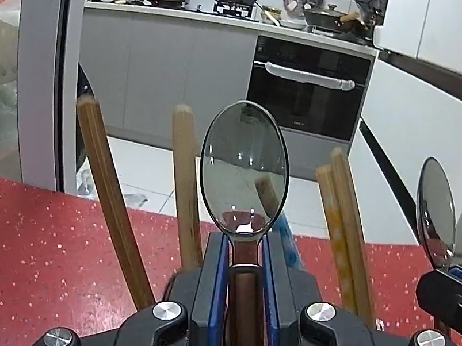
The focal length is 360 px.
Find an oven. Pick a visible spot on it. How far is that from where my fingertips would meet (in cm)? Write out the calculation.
Where the fingertips would meet: pixel (246, 244), depth ≈ 13.1 cm
Oven: pixel (310, 87), depth ≈ 176.5 cm
Ahead = object depth - fingertip depth = 176.5 - 13.1 = 163.4 cm
Right of the fingertips ≈ 32.6 cm
Down from the fingertips ≈ -36.4 cm
Distance = √(ahead² + right² + down²) = √(163.4² + 32.6² + (-36.4)²) = 170.5 cm
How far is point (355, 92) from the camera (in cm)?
174.0
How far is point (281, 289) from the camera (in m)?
0.087
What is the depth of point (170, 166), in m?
1.828
